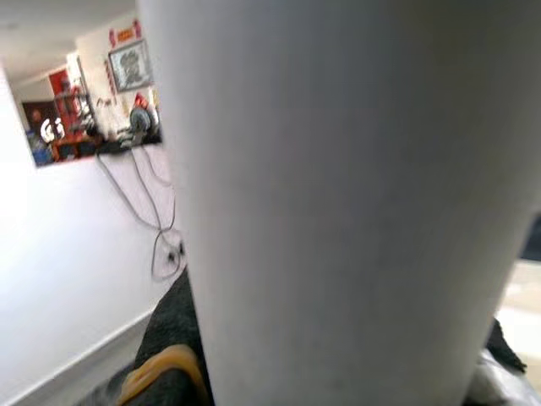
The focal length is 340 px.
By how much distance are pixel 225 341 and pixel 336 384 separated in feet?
0.070

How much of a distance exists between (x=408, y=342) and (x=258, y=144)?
0.041 meters

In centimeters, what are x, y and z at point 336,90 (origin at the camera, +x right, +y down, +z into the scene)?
(0.9, -1.4, 4.4)

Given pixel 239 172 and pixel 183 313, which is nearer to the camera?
pixel 239 172

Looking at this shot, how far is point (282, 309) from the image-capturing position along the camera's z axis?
0.186 feet

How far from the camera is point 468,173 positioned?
0.155ft

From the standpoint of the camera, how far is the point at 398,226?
0.049 metres

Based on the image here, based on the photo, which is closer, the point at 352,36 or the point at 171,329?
the point at 352,36

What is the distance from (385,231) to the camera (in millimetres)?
49

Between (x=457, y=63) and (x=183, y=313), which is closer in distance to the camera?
(x=457, y=63)

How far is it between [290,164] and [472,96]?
2.5cm

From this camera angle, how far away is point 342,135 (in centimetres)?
4.6

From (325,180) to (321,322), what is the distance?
0.081 feet

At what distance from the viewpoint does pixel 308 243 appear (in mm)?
52

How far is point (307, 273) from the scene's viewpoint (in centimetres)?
5.3

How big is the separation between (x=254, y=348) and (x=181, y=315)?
19mm

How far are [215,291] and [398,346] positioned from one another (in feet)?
0.107

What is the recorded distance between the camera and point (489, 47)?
0.143ft

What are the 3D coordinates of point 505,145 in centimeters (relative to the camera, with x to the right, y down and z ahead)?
(3.3, -0.7, 4.7)

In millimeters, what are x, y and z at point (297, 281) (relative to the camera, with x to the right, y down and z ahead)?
(4, 13, 54)

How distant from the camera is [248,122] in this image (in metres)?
0.048
